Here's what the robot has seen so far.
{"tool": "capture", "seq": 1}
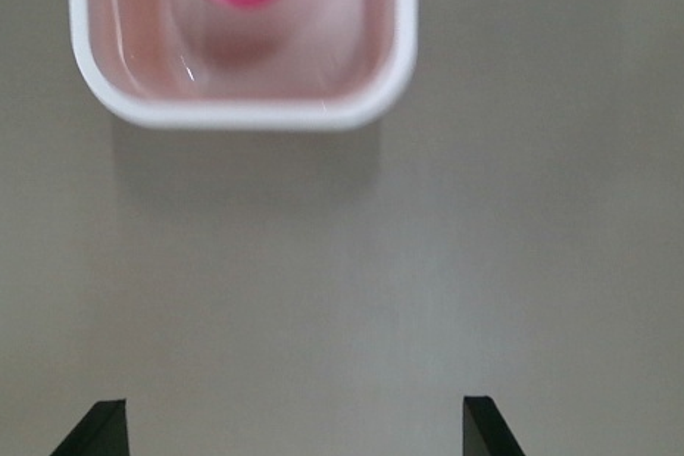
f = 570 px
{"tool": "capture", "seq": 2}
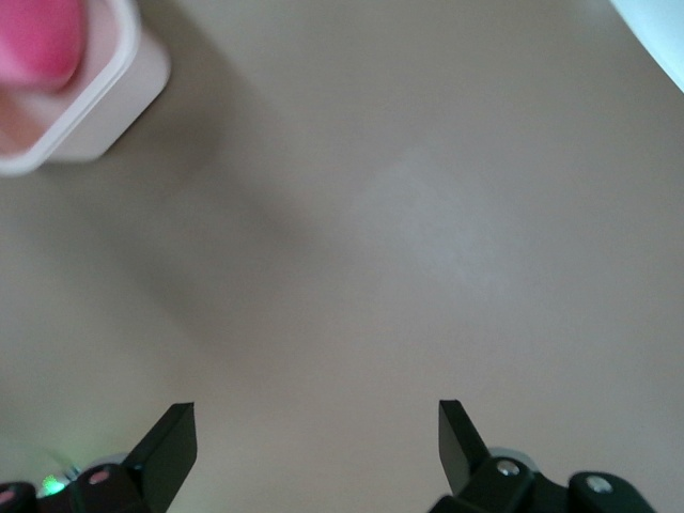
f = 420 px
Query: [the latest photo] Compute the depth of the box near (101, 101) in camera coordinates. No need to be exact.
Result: 17 inches
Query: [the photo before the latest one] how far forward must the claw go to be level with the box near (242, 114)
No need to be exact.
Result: 9 inches
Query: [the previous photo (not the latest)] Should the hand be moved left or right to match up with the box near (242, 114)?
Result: left
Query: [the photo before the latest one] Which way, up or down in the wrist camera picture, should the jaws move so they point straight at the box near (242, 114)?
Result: up
